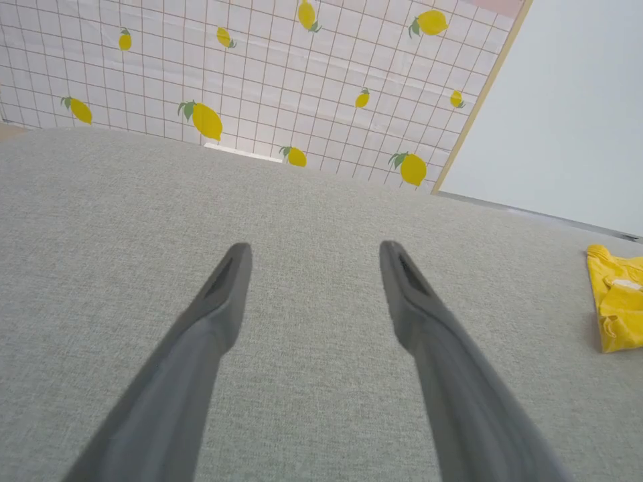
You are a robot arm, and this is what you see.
### What's the depth to the surface at (266, 287)?
0.226 meters.

### Find the depth of the lemon-print screen at (250, 73).
0.773 meters.

### Which object, the surface at (510, 125) or the surface at (311, 366), has more distance to the camera?
The surface at (510, 125).

### The lemon-print screen at (250, 73) to the surface at (311, 366), how far?
0.775 meters.

